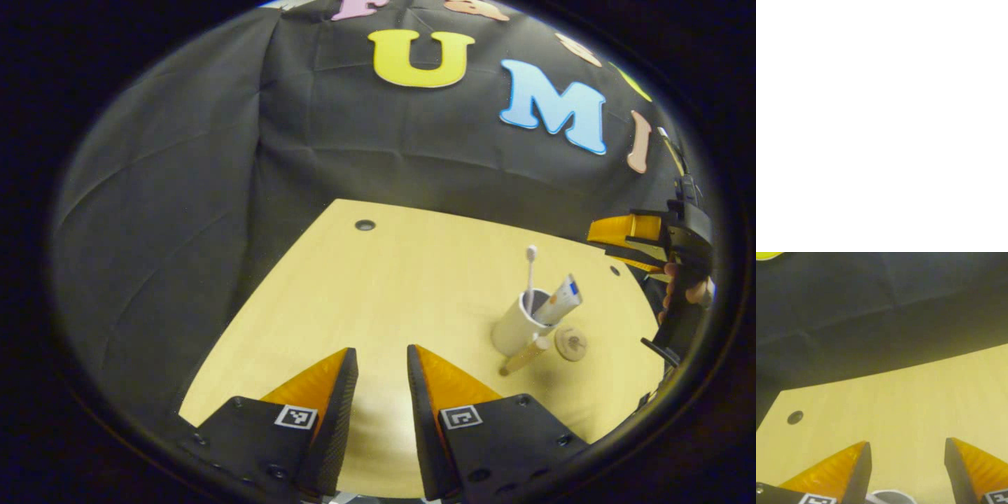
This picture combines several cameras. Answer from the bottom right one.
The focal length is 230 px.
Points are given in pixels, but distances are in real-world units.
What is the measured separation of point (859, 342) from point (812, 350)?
0.551ft

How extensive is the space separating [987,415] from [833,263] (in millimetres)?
531

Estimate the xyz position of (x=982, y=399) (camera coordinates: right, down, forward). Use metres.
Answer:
(0.213, 0.052, 0.446)

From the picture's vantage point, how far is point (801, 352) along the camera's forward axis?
0.72 meters

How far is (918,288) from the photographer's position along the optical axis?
50.8 centimetres

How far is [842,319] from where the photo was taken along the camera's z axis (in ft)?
1.99

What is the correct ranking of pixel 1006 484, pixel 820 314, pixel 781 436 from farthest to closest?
pixel 820 314 > pixel 781 436 > pixel 1006 484

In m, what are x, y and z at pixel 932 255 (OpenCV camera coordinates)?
(0.113, -0.317, 0.438)

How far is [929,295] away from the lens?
1.688 ft

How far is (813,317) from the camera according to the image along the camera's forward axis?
61.8cm

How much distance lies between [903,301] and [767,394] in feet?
2.56

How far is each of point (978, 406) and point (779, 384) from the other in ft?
2.48

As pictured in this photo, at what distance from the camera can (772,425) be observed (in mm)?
577

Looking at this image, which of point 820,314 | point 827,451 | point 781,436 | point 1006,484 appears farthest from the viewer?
point 820,314

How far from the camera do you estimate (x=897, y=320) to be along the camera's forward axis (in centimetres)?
58.3

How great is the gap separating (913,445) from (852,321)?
1.335 ft

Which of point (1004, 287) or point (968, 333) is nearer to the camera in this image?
point (1004, 287)

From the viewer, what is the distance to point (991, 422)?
38.6 centimetres

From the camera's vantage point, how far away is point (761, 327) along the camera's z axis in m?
0.67

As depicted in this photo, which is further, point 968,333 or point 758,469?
point 968,333

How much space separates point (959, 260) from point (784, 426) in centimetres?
64.5

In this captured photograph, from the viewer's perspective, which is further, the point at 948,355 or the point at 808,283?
the point at 948,355

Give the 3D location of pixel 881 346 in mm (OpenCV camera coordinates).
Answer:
(-1, -104, 653)
